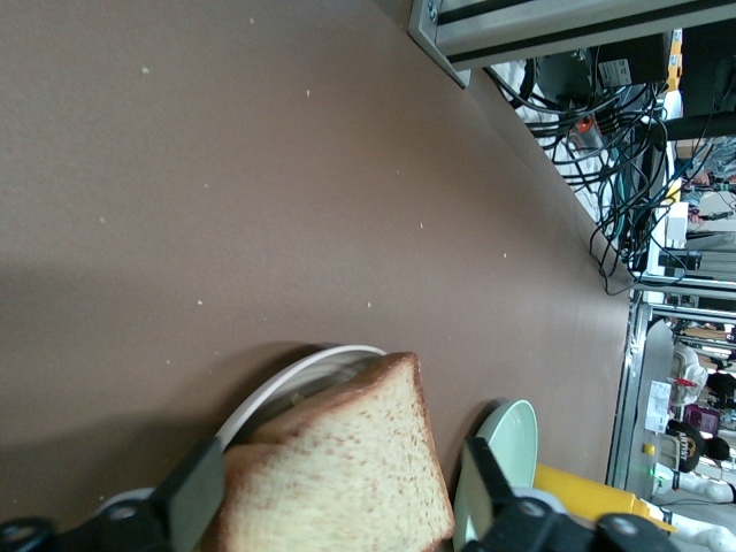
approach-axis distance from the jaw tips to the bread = 45 mm
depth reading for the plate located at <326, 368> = 258 mm
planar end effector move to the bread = Left 5 mm and down 34 mm
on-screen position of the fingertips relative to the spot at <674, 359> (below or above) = Below
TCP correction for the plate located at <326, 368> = Left 16 mm and up 3 mm
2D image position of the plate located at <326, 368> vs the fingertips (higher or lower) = Higher
